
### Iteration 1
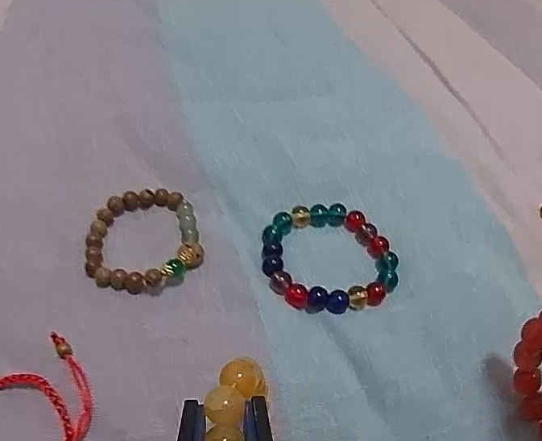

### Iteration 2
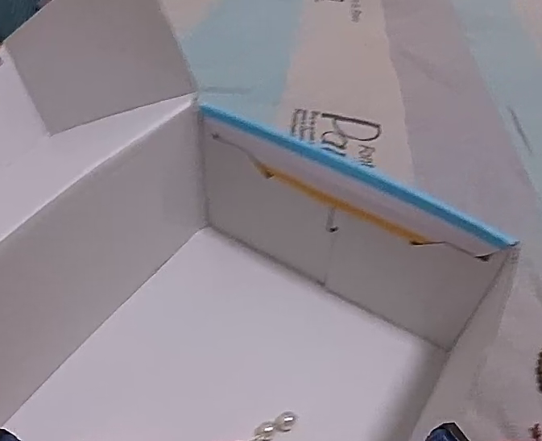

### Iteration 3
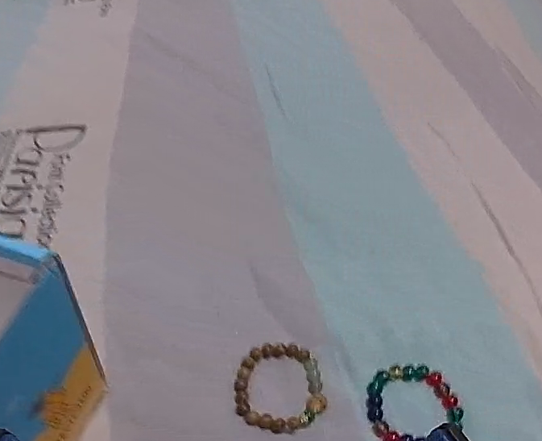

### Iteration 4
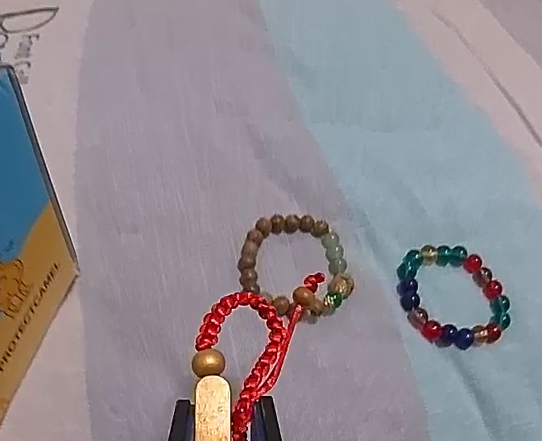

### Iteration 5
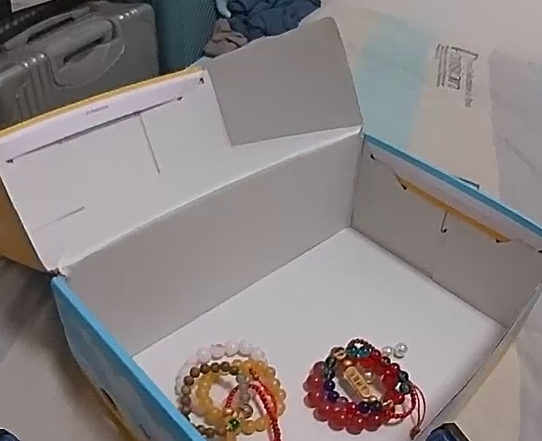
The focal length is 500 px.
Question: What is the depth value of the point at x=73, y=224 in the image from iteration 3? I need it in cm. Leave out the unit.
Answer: 37.7

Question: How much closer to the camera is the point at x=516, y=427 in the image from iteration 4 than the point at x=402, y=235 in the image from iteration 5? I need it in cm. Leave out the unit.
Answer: 29.8

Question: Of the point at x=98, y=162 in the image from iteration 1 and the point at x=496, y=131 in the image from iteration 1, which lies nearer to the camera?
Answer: point at x=98, y=162 in the image from iteration 1

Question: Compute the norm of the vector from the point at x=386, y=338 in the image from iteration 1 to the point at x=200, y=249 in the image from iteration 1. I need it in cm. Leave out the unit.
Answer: 9.3

